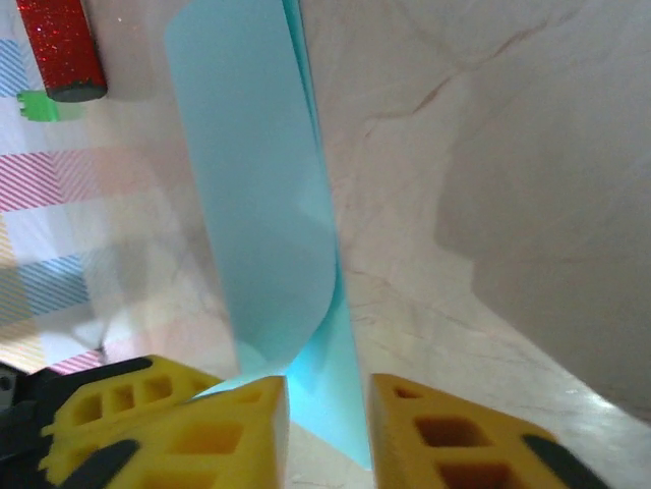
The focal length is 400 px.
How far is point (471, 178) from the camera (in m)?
0.098
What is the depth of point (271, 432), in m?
0.073
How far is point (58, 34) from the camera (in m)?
0.274
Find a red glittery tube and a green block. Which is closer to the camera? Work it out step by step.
Red glittery tube: at (61, 46), depth ≈ 27.4 cm
Green block: at (40, 107), depth ≈ 45.5 cm
Depths: 27.4 < 45.5
Closer: red glittery tube
